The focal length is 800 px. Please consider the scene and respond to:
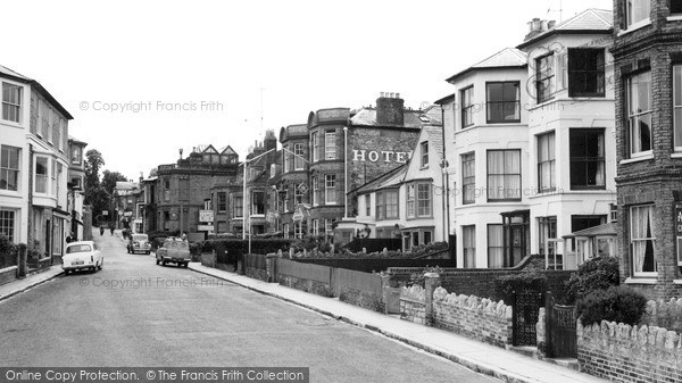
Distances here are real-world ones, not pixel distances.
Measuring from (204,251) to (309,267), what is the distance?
2851 centimetres

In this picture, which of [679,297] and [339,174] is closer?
[679,297]

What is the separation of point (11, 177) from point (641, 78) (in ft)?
107

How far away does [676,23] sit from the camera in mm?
20703

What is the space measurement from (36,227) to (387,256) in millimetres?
20764

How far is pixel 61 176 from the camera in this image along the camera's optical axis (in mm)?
54469

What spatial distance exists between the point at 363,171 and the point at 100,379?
1840 inches

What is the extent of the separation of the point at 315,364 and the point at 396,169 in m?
40.8

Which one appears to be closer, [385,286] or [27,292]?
[385,286]

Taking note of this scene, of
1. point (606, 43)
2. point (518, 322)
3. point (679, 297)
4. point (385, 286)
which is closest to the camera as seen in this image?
point (518, 322)

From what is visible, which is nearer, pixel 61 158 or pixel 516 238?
pixel 516 238

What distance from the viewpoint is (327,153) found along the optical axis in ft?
195

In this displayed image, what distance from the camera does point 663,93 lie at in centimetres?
2064

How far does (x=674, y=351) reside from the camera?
1170cm

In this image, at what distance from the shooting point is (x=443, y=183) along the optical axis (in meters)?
44.1

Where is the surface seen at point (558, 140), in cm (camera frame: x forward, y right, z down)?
(3030, 825, -194)

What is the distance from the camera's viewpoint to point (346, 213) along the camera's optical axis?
58.0 metres

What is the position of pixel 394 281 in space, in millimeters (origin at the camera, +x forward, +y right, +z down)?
(25062, 1694, 2817)

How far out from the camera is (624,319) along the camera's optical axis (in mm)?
13930

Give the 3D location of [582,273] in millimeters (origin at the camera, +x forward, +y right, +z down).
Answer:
(24500, 7407, 2510)

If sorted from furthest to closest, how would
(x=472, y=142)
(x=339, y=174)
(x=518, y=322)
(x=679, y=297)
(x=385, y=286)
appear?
(x=339, y=174)
(x=472, y=142)
(x=385, y=286)
(x=679, y=297)
(x=518, y=322)

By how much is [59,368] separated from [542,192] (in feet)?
72.9

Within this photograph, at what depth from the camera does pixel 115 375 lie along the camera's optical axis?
13.1 meters
